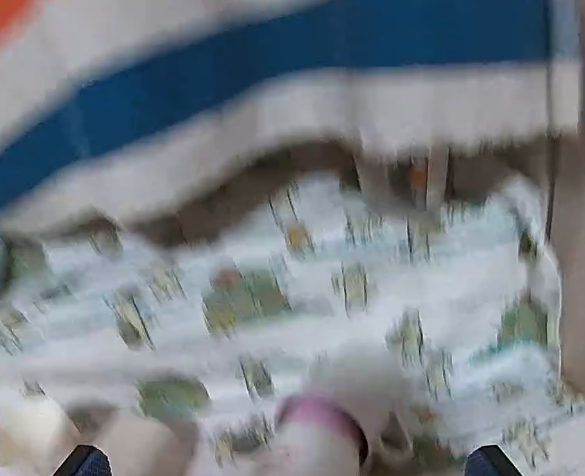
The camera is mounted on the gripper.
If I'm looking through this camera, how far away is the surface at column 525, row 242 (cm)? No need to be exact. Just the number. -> 37
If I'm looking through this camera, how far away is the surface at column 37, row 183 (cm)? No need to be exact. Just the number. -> 32
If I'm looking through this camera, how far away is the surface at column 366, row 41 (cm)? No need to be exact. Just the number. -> 24
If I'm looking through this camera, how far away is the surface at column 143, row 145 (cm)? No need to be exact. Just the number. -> 26
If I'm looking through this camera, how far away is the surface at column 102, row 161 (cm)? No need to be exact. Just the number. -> 26
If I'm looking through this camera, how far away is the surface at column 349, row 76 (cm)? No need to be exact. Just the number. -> 28
